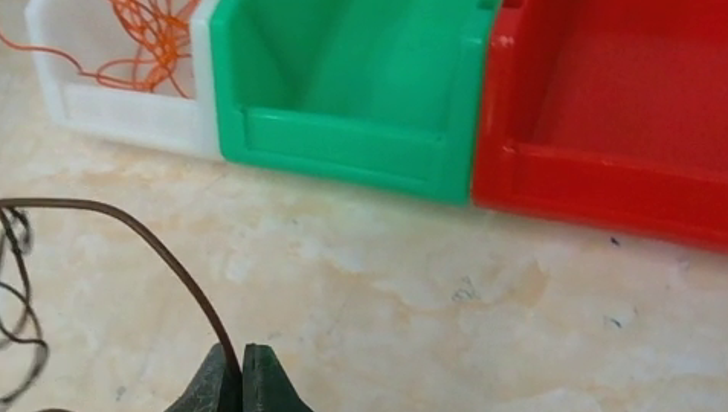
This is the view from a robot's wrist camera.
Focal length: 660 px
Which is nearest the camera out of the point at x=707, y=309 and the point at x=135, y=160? the point at x=707, y=309
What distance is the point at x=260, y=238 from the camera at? 32.8 cm
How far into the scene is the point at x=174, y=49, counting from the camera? 38.2 cm
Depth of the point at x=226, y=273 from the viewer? 32.3 cm
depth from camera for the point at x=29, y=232 36.3 cm
